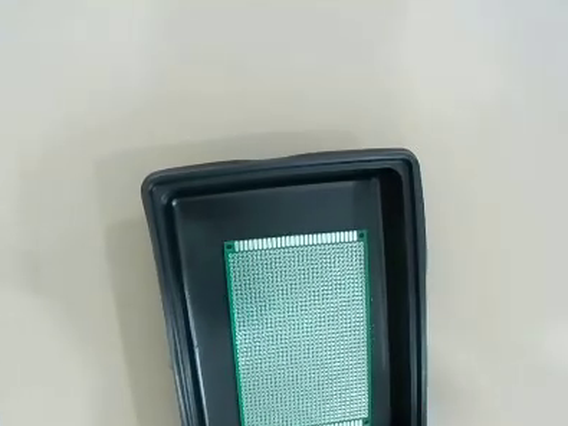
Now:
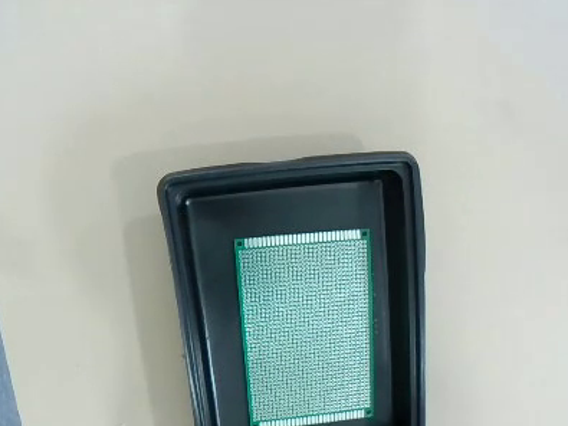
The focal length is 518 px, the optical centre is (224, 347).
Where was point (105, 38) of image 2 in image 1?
[86, 30]
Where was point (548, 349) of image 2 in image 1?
[549, 352]
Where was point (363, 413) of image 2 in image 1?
[360, 424]
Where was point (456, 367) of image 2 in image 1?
[456, 373]
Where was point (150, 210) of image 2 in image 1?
[133, 212]
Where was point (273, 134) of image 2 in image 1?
[265, 130]
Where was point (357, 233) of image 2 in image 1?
[353, 235]
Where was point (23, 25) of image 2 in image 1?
[0, 17]
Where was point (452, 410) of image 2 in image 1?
[451, 418]
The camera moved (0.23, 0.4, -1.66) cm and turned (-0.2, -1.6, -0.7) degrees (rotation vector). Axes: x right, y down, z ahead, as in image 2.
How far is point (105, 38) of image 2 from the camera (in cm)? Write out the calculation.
Same point in image 1: (86, 30)
Lens distortion: too large to triangulate
Depth by eye ~ 25.1 cm
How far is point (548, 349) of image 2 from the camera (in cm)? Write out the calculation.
Same point in image 1: (549, 352)
Lens distortion: too large to triangulate
Depth by eye ~ 31.8 cm
